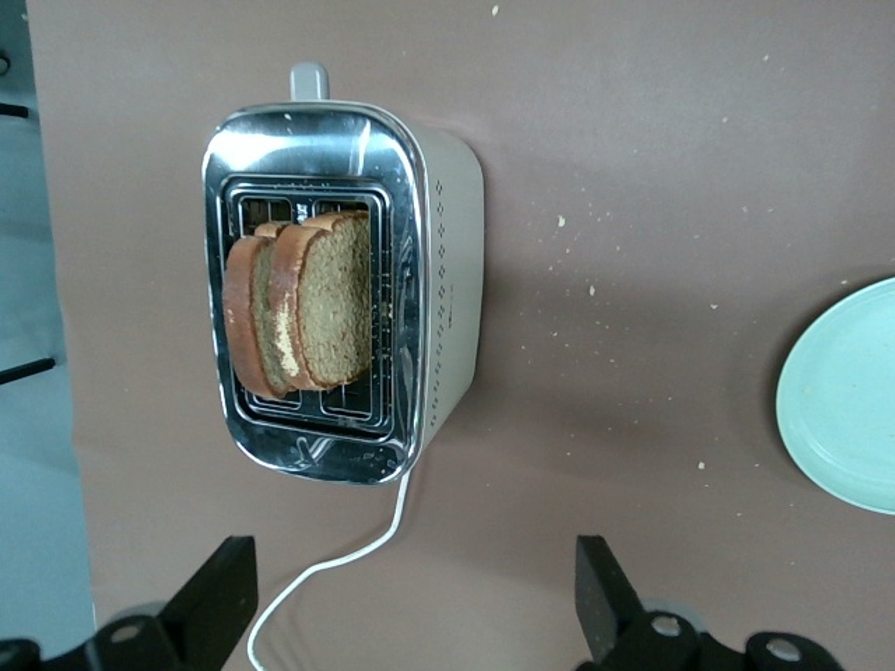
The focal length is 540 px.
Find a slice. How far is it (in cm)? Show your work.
Position in the image: (322, 255)
Edge pixels: (318, 218), (321, 388)
Span in the image = sqrt((321 - 318)^2 + (388 - 218)^2) = 170 px
True span: about 10.1 cm
Depth = focal length * true span / span in the image = 540 * 10.1 / 170 = 32.1 cm
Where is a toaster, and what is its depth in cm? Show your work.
Position in the image: (299, 160)
Edge pixels: (343, 102), (343, 481)
Span in the image = 481 - 102 = 379 px
True span: about 24.3 cm
Depth = focal length * true span / span in the image = 540 * 24.3 / 379 = 34.6 cm
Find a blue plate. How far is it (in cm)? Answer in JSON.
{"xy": [836, 378], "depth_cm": 43.4}
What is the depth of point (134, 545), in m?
0.720
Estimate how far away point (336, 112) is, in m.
0.309
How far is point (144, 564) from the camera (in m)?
0.725
